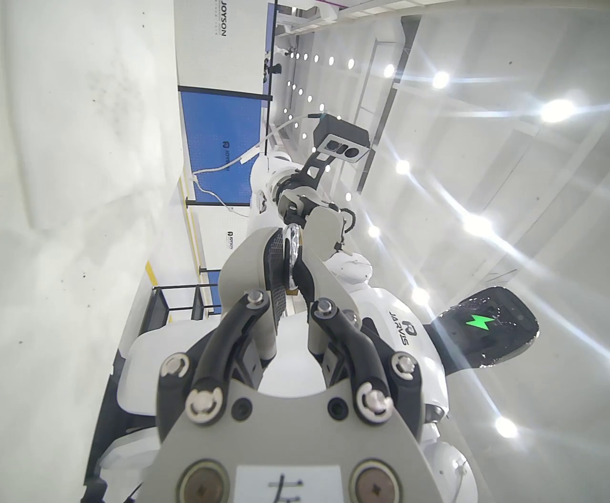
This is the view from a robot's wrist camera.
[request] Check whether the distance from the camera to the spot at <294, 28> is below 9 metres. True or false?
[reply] true
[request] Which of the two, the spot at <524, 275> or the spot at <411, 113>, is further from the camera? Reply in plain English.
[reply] Farther: the spot at <411, 113>
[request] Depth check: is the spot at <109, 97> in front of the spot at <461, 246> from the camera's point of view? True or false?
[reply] true
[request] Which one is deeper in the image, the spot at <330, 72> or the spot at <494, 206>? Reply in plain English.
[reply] The spot at <330, 72>.
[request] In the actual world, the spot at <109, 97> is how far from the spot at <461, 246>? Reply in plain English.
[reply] Roughly 4.20 metres in a straight line.
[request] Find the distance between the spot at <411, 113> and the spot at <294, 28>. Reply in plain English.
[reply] It's about 3.48 metres.
